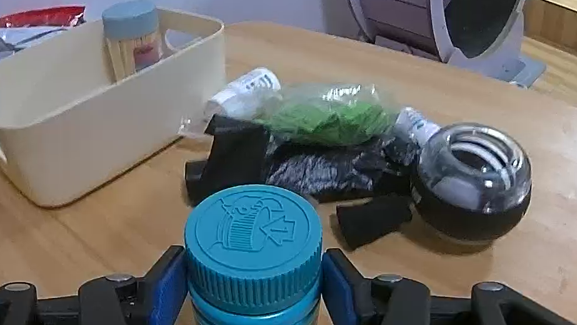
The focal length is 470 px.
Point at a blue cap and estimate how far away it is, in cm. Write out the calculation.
Position in the image: (254, 239)
Endpoints: (187, 249), (321, 249)
Apparent size = 321 - 187 = 134 px
True size ≈ 3.8 cm
Distance = focal length · true size / apparent size = 470 · 3.8 / 134 = 13.3 cm
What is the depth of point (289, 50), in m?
0.489
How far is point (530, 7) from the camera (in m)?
1.802
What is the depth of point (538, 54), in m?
1.644
